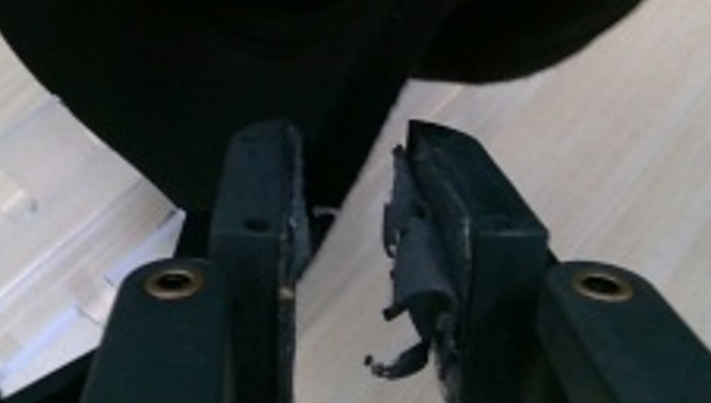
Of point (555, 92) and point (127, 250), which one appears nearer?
point (127, 250)

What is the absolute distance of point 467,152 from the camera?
0.326 feet

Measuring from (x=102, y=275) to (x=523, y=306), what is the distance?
0.205 metres

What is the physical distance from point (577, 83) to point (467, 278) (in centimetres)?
24.2

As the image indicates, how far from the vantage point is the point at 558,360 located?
0.073 m

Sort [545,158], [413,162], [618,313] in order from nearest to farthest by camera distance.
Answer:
[618,313]
[413,162]
[545,158]

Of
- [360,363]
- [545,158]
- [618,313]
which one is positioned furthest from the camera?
[545,158]

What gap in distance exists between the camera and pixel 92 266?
25.3 centimetres

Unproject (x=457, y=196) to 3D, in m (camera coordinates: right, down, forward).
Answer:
(0.013, -0.001, 0.087)

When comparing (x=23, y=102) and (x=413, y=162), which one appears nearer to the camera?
(x=413, y=162)

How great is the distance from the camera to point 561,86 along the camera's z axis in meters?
0.300

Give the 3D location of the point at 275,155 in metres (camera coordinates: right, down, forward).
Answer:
(-0.011, -0.006, 0.094)

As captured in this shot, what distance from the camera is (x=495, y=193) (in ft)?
0.289

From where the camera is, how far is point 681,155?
0.927 ft

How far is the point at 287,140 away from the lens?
0.336 feet

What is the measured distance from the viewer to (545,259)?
81mm

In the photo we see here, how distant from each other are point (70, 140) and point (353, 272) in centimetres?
11.2

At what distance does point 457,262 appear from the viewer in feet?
0.276

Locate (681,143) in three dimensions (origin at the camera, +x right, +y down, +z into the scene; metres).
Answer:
(0.130, -0.024, 0.286)

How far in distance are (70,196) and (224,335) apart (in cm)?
20.2

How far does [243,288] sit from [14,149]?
0.543 ft

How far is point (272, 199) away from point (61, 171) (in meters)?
0.177

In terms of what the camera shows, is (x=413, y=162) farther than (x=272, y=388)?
Yes
